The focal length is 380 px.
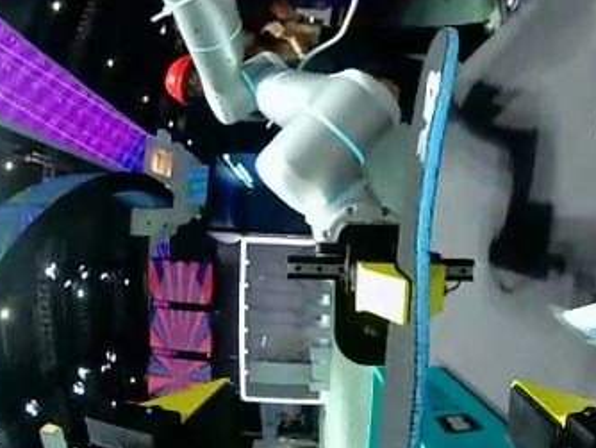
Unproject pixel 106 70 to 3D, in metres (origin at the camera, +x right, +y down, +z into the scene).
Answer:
(-3.555, -2.695, 5.728)

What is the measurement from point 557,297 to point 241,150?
6494 mm

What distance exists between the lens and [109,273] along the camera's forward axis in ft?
21.686

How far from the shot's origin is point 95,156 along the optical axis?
5884 mm

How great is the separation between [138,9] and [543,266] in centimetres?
792.0

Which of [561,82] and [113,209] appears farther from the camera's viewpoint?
[113,209]

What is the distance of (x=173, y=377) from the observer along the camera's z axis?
7167 mm

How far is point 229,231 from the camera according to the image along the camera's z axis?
22.288ft

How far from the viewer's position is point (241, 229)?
6.768 meters

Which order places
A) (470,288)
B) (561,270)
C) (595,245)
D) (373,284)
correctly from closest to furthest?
(373,284) → (595,245) → (561,270) → (470,288)

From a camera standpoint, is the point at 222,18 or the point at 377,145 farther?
the point at 222,18

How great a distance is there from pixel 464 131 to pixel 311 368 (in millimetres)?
7255

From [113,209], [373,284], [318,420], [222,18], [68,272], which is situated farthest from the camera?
[318,420]

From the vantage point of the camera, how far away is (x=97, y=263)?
628.0cm

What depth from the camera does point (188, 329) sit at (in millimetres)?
7176

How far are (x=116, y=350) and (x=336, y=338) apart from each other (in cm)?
780.7

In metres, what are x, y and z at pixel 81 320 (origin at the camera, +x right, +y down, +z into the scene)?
(-4.009, 1.574, 5.853)

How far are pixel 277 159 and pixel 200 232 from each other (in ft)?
23.063

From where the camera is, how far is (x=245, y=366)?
7196 millimetres

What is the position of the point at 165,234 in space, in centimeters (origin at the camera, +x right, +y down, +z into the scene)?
(-264.6, 17.0, 715.8)

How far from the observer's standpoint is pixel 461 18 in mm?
2405

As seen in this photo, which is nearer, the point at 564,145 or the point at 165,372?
the point at 564,145

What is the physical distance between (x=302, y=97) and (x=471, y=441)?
1.589ft
